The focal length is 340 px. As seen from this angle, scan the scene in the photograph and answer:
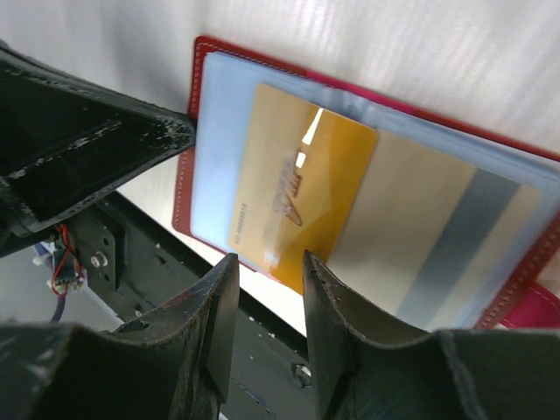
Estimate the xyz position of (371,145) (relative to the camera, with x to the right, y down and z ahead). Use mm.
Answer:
(34, -25, 126)

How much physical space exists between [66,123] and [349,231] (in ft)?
0.41

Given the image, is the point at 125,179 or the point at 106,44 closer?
the point at 125,179

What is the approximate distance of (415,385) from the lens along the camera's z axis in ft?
0.13

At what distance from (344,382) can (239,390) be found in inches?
8.40

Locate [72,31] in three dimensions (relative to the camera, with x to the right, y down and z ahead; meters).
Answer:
(-0.123, -0.108, 0.201)

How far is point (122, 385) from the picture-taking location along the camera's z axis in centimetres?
4.1

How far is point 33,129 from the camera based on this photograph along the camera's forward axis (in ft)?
0.44

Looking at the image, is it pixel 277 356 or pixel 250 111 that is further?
pixel 277 356

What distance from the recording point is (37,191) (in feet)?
0.46

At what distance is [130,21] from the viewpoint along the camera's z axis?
17.4 centimetres

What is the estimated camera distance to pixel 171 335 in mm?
64

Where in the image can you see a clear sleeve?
(219, 131)

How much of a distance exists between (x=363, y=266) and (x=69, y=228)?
10.01 inches

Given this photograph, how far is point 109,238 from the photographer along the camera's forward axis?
25.3 centimetres

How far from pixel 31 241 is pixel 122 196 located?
0.10 meters

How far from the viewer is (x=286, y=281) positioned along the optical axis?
17.2 cm

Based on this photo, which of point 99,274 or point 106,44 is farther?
point 99,274
